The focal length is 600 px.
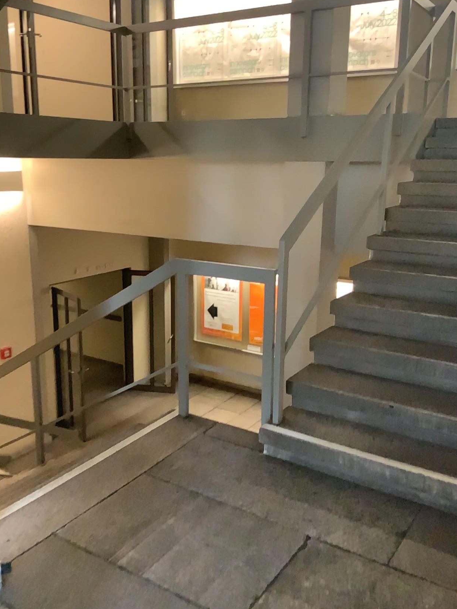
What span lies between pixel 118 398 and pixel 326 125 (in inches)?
113

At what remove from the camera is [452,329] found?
10.8 feet

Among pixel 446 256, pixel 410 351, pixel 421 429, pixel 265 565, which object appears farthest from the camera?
pixel 446 256

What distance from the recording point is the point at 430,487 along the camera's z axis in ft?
8.51

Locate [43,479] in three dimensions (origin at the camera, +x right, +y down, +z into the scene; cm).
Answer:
(-85, 80, 272)

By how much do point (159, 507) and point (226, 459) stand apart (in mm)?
506

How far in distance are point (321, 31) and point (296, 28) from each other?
0.24m

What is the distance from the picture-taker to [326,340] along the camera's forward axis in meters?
3.45

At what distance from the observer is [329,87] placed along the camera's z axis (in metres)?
4.88

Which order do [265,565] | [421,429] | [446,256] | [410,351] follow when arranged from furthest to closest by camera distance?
1. [446,256]
2. [410,351]
3. [421,429]
4. [265,565]

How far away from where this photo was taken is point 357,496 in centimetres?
268

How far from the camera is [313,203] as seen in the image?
3.09 meters

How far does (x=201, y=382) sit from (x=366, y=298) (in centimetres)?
112

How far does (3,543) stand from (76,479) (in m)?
0.50

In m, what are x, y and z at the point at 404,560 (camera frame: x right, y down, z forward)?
(0.66, 0.96, 2.26)

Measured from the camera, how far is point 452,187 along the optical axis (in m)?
4.13

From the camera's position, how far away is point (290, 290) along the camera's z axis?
3.13 metres

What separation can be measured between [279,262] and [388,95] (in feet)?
5.72

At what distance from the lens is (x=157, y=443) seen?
3117 millimetres

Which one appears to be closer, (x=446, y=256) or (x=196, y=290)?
(x=196, y=290)

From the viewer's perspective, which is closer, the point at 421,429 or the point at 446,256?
the point at 421,429

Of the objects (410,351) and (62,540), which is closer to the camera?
(62,540)

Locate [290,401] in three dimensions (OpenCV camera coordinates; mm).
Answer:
(329, 513, 3166)
